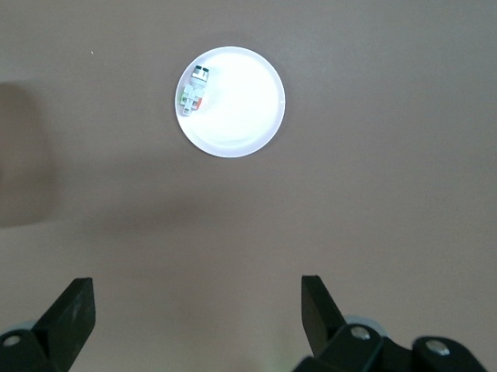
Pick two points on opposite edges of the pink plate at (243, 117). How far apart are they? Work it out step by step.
Real size ≈ 18.6 cm
Opposite edges: (230, 46), (230, 157)
Size in pixels = 157 - 46 = 111 px
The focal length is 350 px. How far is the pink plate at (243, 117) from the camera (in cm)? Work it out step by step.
Depth = focal length · real size / size in pixels = 350 · 18.6 / 111 = 58.6 cm
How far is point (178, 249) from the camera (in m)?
0.647
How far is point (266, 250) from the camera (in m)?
0.644
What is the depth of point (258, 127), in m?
0.608
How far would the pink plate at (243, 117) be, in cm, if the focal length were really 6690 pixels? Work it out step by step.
Depth = focal length · real size / size in pixels = 6690 · 18.6 / 111 = 1121.0 cm
